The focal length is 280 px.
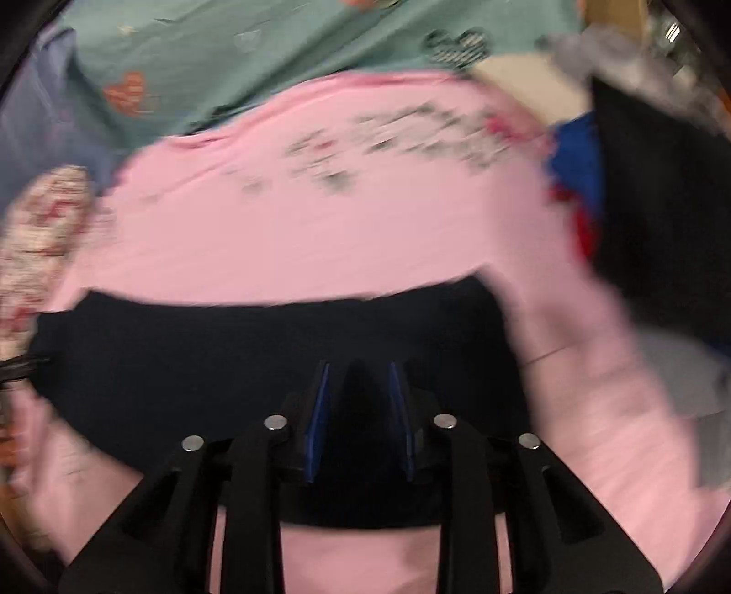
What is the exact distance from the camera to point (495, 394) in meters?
0.120

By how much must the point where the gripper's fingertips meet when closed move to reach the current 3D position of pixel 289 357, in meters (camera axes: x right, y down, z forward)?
(-0.042, -0.003, 0.022)

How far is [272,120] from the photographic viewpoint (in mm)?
391

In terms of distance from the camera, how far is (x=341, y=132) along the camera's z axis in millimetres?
332

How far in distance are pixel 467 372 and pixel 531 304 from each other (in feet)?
0.240

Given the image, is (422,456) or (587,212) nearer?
(422,456)

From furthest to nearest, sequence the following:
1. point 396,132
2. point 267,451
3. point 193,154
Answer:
point 193,154, point 396,132, point 267,451

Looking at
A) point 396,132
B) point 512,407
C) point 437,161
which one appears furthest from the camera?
point 396,132

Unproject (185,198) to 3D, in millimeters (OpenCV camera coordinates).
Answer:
(-246, -138, 319)

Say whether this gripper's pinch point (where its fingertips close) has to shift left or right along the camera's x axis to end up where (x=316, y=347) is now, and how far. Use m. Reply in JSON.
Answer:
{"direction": "left", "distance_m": 0.026}

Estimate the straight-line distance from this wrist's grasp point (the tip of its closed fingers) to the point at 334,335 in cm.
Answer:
3.2

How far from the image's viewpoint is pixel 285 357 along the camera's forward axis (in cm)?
15.2

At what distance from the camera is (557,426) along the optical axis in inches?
4.25

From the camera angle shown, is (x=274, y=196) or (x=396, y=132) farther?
(x=396, y=132)

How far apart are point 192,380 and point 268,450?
13.0 centimetres

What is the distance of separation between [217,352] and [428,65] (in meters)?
0.608

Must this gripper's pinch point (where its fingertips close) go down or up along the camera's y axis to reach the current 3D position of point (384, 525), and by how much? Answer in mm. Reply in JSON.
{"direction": "down", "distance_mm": 70}

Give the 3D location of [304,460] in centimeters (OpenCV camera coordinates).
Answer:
(-1.5, 4.3, 6.4)

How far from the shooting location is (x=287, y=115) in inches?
15.41

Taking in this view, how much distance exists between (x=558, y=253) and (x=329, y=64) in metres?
0.534

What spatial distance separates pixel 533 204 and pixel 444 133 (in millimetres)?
158

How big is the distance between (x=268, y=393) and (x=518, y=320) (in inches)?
6.02

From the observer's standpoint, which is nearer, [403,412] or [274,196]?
[403,412]

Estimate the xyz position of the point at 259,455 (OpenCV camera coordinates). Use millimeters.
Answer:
(-27, 41, 62)

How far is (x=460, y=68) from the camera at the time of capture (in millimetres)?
391

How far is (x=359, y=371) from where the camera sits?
0.135 m

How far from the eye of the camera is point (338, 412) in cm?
13.1
